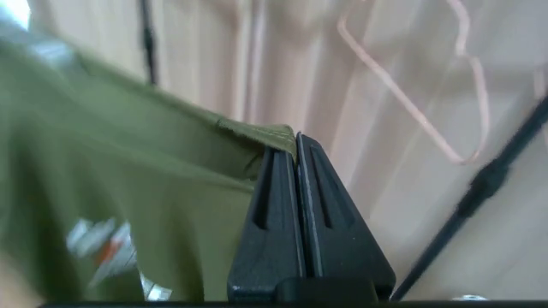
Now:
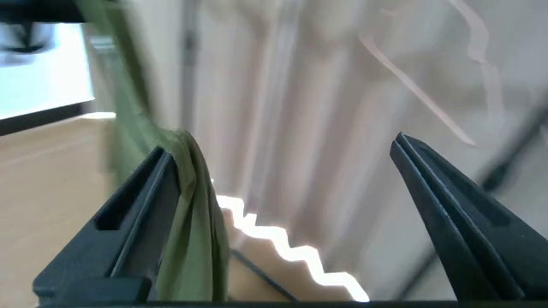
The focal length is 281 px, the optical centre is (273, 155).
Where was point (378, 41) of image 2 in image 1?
[355, 28]
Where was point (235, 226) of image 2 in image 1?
hidden
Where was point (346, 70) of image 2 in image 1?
[323, 61]
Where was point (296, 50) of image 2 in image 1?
[268, 42]
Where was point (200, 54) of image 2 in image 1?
[167, 51]
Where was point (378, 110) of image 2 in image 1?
[360, 102]
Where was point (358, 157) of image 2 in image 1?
[343, 152]
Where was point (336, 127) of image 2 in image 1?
[318, 121]
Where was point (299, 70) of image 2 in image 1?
[273, 64]
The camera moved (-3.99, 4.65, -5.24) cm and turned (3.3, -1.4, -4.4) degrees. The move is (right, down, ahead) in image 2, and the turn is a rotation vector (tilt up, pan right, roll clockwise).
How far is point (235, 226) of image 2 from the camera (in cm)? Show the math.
Match in image 1: hidden, so can't triangulate
Depth ≈ 120.3 cm
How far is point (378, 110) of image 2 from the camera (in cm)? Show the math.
Match in image 1: (360, 102)
Lens distortion: small
Corrected for the turn = (360, 102) rotated by (-3.3, 1.4, 4.4) degrees = (370, 125)
Disparity in y = 125 − 110 = 15 px
Pixels from centre = 125 − 155 = -30 px
Depth = (focal length × move down − pixels from centre × move ahead) ÷ disparity = (281 × 4.65 − (-30) × (-5.24)) ÷ 15 = (1306.65 − 157.2) ÷ 15 = 1149.45 ÷ 15 = 76.6 cm
